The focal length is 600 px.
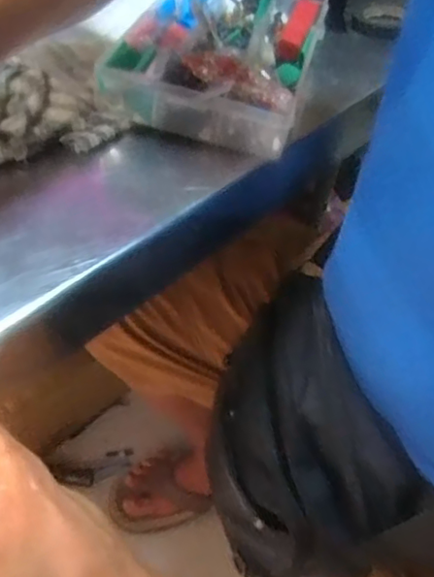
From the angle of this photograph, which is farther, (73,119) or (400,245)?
(73,119)

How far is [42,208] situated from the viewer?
12.90 inches

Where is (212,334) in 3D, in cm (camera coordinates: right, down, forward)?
(-0.6, 4.2, 57.9)

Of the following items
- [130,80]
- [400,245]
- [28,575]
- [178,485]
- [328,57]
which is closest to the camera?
[28,575]

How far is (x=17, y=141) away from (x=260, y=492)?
281 mm

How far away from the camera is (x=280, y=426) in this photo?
1.347 feet

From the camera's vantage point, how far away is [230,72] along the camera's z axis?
37.0 cm

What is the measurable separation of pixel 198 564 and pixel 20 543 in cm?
84.8

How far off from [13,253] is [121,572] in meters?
0.16

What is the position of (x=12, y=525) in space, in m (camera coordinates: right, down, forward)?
(-0.067, 0.077, 0.199)

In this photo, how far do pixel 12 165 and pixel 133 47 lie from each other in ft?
0.39

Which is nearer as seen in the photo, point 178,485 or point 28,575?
point 28,575

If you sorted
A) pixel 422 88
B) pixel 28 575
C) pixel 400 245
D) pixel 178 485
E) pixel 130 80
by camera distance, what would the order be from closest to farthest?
pixel 28 575
pixel 422 88
pixel 400 245
pixel 130 80
pixel 178 485

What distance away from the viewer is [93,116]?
1.226 ft

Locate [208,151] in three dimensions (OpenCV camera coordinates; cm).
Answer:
(-0.6, -8.9, 38.4)

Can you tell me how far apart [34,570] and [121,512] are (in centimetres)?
77.0

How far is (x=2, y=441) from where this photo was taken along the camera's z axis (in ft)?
0.70

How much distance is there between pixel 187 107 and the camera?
36.3 centimetres

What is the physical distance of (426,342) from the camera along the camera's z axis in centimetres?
32.8

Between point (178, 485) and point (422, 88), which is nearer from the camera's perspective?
point (422, 88)

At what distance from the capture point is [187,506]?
939mm

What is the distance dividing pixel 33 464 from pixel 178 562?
0.83 metres

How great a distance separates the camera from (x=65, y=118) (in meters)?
0.36
